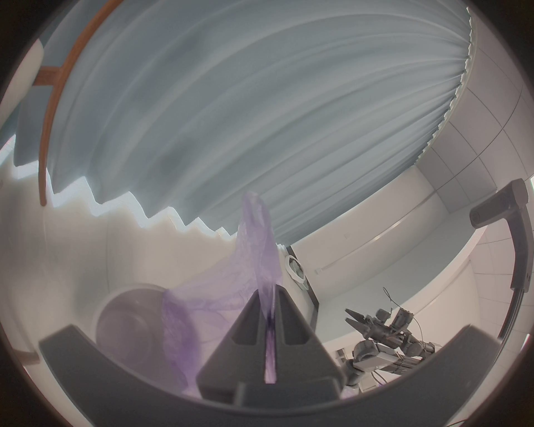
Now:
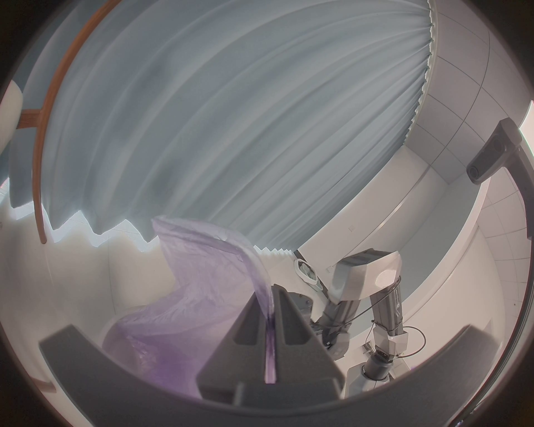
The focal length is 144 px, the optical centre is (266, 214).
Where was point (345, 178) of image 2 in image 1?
[351, 186]
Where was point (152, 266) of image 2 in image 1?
[149, 242]
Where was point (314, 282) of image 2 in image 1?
[302, 281]
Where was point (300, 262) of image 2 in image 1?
[291, 258]
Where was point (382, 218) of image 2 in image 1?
[378, 231]
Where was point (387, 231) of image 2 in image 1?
[381, 245]
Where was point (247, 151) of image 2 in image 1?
[264, 143]
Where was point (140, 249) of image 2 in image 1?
[140, 224]
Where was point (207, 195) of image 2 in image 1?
[215, 180]
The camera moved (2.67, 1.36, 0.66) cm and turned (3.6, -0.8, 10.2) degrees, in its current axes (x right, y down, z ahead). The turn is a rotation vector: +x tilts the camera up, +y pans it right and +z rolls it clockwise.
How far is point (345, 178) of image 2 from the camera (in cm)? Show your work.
Match in image 1: (351, 186)
Lens distortion: too large to triangulate
Estimated depth ≈ 115.8 cm
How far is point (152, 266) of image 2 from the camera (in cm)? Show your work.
Match in image 1: (149, 242)
Lens distortion: too large to triangulate
Estimated depth ≈ 47.9 cm
